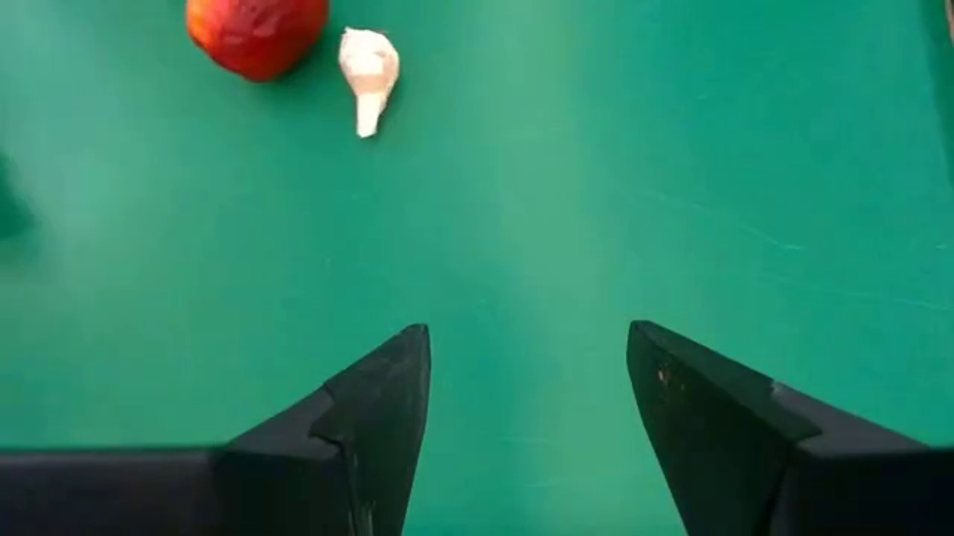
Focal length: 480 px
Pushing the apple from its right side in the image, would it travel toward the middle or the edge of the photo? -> the edge
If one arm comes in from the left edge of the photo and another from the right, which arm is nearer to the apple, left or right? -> left
